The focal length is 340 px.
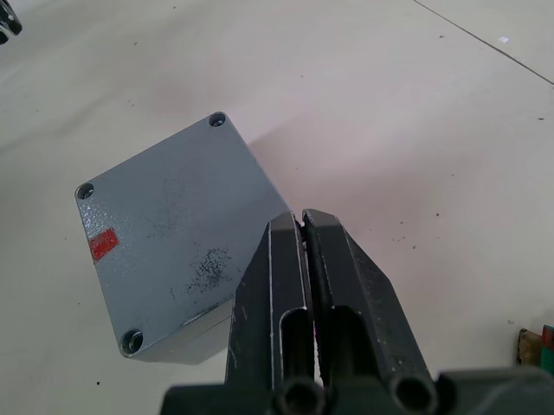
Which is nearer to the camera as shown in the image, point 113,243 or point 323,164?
point 113,243

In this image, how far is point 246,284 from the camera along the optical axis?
0.077m

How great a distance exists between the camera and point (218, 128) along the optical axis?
0.451ft

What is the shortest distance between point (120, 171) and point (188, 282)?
2.34 inches

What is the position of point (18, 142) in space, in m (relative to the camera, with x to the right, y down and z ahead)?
(-0.182, -0.044, 0.234)

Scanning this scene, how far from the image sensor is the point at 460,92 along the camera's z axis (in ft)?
0.622

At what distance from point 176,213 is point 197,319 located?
1.47 inches

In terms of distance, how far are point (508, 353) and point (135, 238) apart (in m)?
0.143

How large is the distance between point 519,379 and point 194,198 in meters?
0.101

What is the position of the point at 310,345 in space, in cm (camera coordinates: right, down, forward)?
(0.6, 2.6, 6.4)

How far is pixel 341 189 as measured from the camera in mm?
171

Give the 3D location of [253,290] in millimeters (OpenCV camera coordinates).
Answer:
(-6, 18, 72)

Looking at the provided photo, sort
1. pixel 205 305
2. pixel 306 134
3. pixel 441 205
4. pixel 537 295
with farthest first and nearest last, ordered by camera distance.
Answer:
1. pixel 306 134
2. pixel 441 205
3. pixel 537 295
4. pixel 205 305

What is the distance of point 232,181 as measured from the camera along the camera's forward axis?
122 millimetres

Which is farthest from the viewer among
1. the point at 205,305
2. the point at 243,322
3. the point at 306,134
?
the point at 306,134

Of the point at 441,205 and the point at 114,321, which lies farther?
the point at 441,205

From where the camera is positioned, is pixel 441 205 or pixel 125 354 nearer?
pixel 125 354

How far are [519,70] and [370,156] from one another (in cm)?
10.2

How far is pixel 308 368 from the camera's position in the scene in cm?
6.1

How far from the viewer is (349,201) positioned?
16.7 cm

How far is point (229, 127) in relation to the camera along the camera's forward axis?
136mm

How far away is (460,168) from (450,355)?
8.8 cm

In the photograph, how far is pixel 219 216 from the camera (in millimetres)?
115
